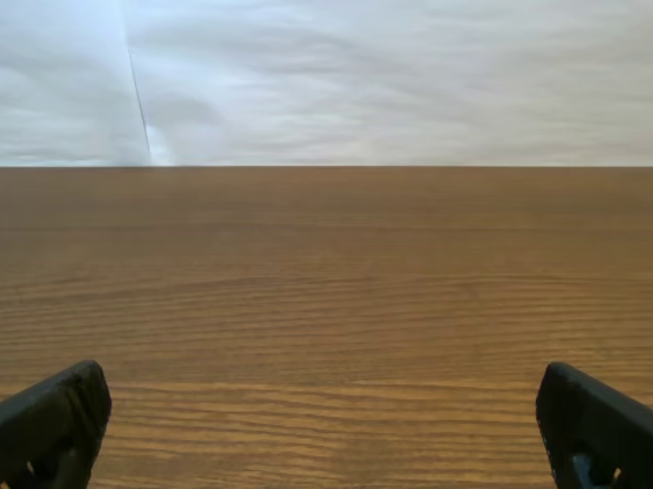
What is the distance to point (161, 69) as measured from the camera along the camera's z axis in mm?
562

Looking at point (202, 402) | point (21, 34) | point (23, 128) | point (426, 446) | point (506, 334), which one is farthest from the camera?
point (23, 128)

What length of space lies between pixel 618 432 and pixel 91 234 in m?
0.508

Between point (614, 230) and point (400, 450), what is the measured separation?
0.382 m

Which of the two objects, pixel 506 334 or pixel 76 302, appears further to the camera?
pixel 76 302

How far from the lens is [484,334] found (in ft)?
1.159

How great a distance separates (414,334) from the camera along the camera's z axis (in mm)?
353

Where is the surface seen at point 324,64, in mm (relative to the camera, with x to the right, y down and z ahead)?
(-3, -226, 561)

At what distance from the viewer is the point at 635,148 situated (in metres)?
0.637

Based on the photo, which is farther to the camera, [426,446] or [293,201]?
[293,201]

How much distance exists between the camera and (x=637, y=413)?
0.073 m

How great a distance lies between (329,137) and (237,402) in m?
0.413

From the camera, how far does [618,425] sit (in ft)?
0.236

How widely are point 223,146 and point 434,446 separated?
0.485 m

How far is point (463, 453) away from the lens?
267 millimetres

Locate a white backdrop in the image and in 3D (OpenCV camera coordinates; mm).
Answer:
(433, 82), at (138, -209, 577)

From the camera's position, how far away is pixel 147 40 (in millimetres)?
541

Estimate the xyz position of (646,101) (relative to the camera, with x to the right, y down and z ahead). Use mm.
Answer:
(428, -192, 597)
